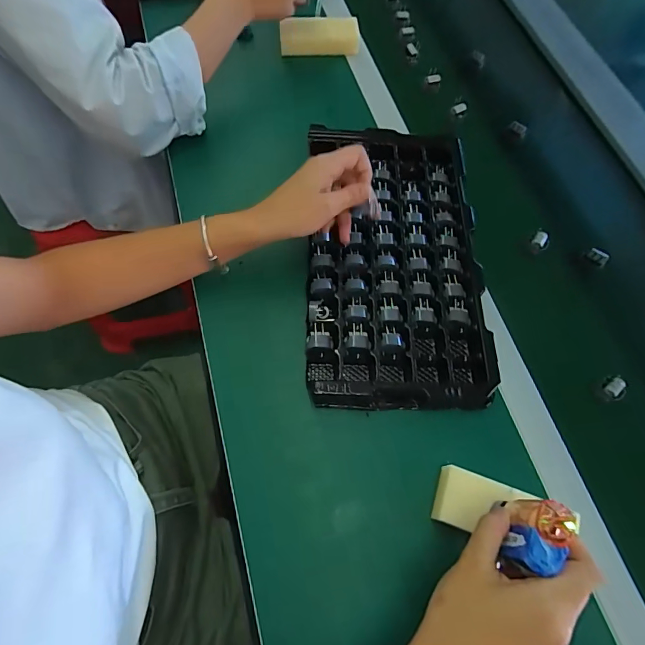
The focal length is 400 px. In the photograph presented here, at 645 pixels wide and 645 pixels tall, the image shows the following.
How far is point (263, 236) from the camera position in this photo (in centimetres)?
39.9

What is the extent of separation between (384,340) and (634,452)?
0.751 metres

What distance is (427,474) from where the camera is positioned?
39.6 centimetres

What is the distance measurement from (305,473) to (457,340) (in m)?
0.217

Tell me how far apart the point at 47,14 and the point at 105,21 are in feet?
0.192

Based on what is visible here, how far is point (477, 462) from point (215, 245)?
1.127ft

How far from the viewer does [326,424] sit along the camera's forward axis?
40.8 cm

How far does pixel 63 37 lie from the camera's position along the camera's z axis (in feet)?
1.323

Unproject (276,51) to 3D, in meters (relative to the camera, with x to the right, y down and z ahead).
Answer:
(-0.074, -0.431, 0.642)

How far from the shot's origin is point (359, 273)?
456 millimetres

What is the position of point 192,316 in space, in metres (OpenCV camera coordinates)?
(-0.361, -0.016, 1.104)

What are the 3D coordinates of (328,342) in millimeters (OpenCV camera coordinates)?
(6, 21, 420)

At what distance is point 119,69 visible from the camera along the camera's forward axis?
44.1 centimetres

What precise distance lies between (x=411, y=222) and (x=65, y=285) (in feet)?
1.234

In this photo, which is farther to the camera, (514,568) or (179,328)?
(179,328)

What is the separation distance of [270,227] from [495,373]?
0.271 m

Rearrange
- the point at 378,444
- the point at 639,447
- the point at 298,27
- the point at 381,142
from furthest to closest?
1. the point at 639,447
2. the point at 298,27
3. the point at 381,142
4. the point at 378,444

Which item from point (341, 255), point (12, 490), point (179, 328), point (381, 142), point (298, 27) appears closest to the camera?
point (12, 490)

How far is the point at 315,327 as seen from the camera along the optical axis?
0.429m

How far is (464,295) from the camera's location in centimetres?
45.3

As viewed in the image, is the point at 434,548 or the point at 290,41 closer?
the point at 434,548

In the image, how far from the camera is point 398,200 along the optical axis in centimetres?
49.7

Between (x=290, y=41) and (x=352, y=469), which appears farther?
(x=290, y=41)
